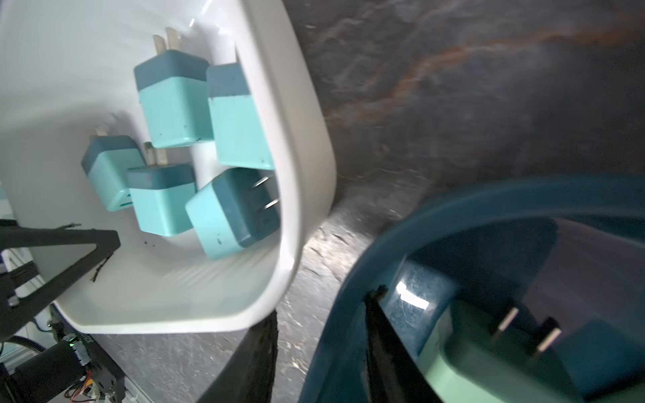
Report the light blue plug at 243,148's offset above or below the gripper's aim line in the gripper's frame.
Up by 5.9 centimeters

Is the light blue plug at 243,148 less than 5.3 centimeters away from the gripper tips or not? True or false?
False

